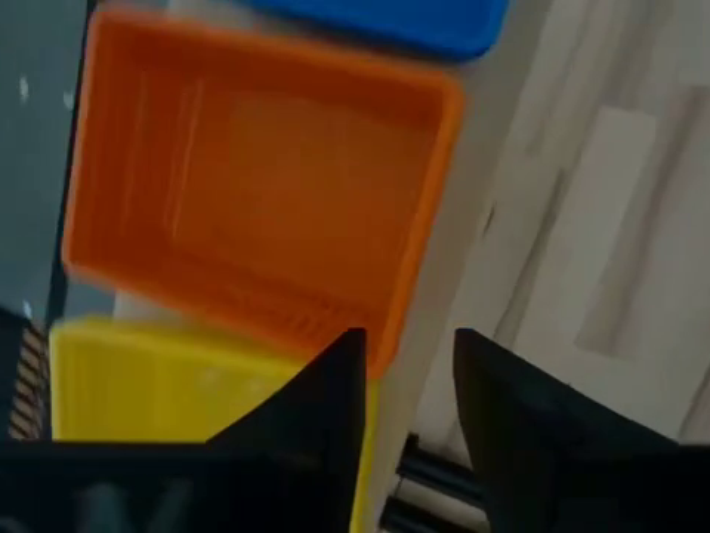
straight-line distance pixel (434, 255) to pixel (58, 209) (inches): 63.9
farther of pixel (635, 122) and pixel (509, 34): pixel (635, 122)
pixel (599, 437) depth from viewpoint (inches): 2.3
further back: pixel (216, 45) or pixel (58, 209): pixel (58, 209)
